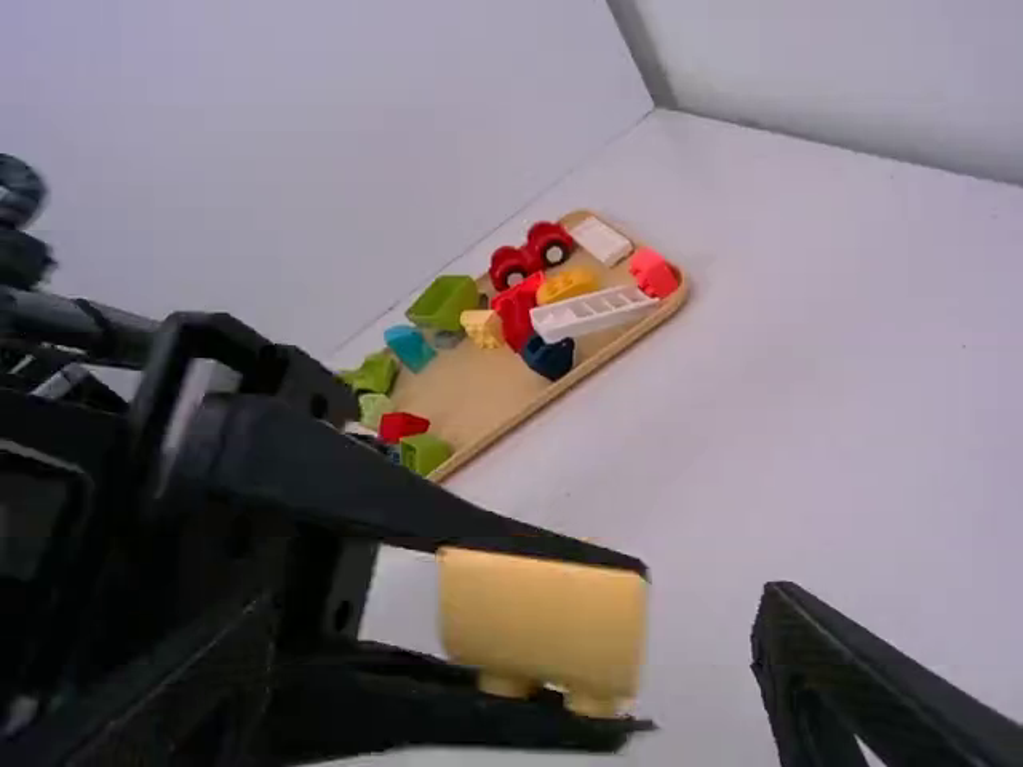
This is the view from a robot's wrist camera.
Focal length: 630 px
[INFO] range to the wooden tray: 58.0 centimetres
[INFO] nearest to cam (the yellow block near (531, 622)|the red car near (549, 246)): The yellow block
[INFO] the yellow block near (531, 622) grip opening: 3.3 centimetres
